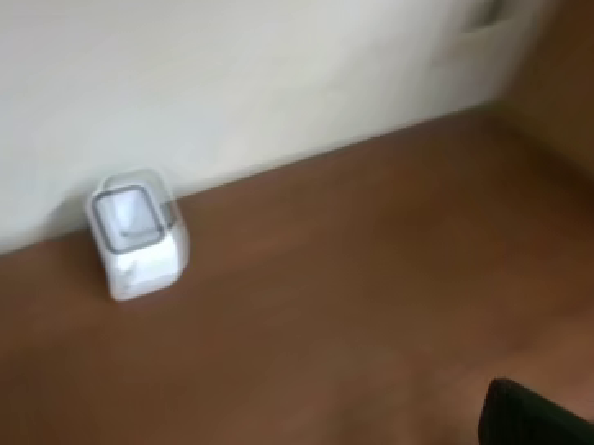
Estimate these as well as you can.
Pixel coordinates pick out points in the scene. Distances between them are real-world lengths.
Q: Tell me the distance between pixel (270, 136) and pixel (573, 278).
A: 48.3 centimeters
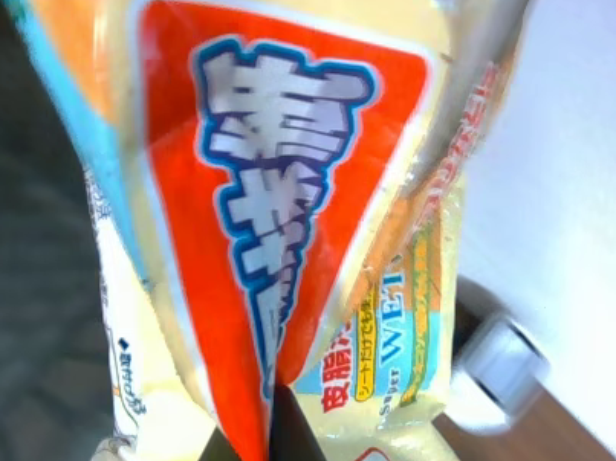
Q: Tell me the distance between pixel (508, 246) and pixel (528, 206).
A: 6.9 centimeters
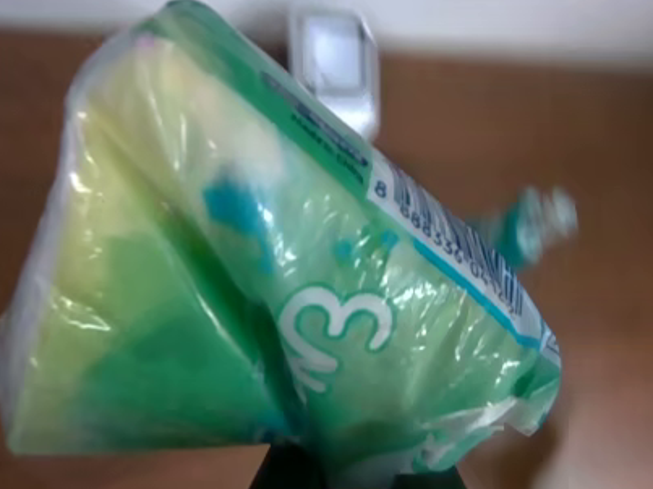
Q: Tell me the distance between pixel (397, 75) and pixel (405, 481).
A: 65.2 centimeters
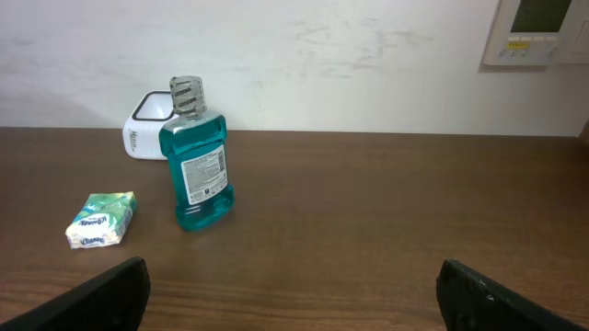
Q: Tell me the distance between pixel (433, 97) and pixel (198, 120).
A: 47.3 centimeters
